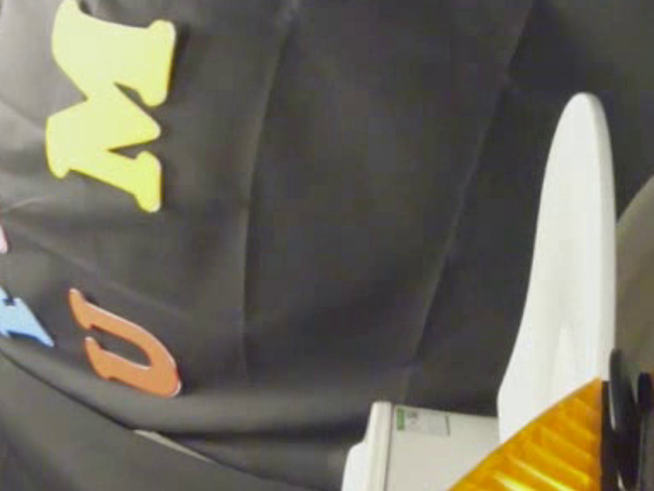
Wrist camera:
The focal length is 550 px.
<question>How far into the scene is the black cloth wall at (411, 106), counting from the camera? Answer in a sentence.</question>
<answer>It's roughly 943 mm from the lens.</answer>
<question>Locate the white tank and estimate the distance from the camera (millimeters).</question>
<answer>(403, 464), 588 mm</answer>
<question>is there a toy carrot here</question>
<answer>No</answer>
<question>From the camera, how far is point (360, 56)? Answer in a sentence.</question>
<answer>Point (360, 56) sits about 918 mm away.</answer>
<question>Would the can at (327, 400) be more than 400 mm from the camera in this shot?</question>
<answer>I don't see any can in this image.</answer>
